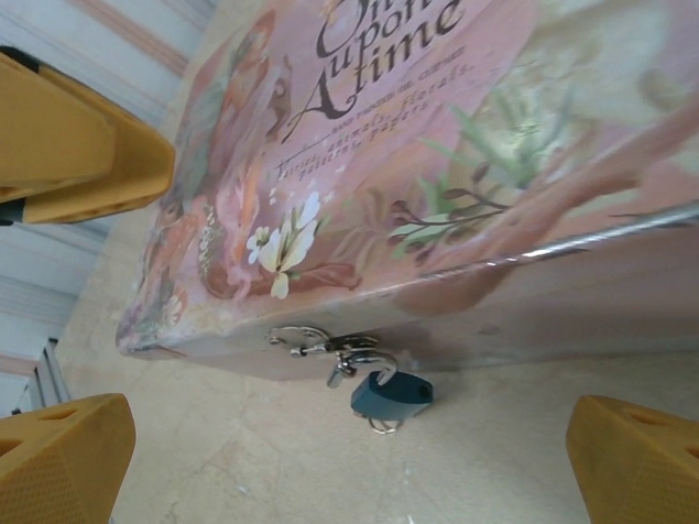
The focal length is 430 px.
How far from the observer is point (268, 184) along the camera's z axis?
0.15 metres

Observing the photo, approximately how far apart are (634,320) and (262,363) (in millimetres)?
141

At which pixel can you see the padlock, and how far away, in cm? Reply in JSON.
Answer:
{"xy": [391, 394], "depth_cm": 15.3}

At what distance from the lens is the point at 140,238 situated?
50.5cm

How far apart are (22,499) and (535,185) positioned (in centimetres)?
9.8

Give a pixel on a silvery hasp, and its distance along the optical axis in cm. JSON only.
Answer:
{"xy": [321, 341], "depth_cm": 12.1}

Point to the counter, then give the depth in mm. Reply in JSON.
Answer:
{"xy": [217, 471], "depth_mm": 249}

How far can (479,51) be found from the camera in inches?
3.85

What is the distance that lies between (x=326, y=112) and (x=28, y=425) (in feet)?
0.36

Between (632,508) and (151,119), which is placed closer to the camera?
(632,508)

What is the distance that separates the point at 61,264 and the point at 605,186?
71.5 centimetres

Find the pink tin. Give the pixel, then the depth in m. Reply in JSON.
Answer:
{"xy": [437, 152], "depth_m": 0.095}

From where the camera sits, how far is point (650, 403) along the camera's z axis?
12.2 centimetres

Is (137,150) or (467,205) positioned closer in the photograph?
(467,205)

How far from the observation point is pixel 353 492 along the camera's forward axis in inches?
7.11

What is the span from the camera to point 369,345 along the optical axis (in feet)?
0.43

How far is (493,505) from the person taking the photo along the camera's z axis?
141 mm

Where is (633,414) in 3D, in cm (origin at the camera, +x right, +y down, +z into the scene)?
(5.4, 2.9, 8.2)

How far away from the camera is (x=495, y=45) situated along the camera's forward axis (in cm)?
9.5

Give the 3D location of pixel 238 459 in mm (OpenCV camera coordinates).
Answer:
(-62, 111, 240)
